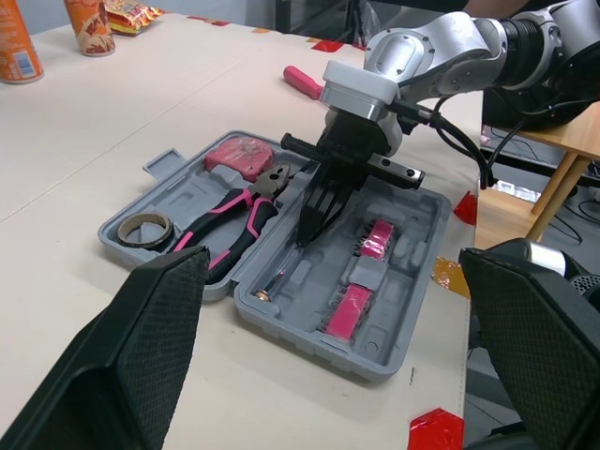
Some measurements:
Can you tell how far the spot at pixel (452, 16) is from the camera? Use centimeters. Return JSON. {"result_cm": 28.8}
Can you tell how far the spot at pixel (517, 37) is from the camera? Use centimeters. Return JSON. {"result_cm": 29.6}
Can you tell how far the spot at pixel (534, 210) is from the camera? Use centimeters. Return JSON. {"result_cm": 127.6}
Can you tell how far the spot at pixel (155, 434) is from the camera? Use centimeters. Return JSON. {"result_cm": 6.7}
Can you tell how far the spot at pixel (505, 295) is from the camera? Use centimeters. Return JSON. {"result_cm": 8.2}
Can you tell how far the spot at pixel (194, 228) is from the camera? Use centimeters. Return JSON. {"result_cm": 30.0}
